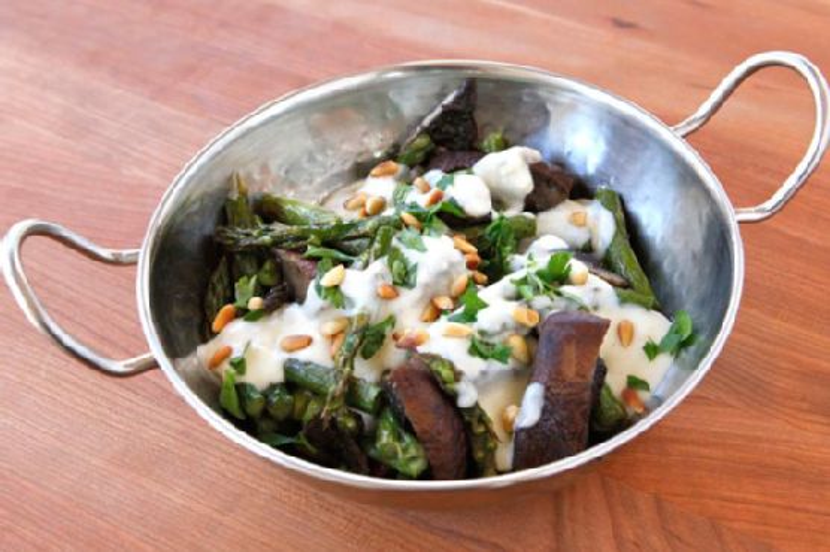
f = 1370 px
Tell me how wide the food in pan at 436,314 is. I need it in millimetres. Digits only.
183
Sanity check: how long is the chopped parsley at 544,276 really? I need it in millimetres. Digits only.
24
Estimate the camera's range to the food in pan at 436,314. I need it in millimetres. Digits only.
530
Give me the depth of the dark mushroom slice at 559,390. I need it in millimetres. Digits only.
490
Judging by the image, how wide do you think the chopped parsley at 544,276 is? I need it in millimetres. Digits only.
15
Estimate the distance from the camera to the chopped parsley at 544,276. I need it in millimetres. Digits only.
526
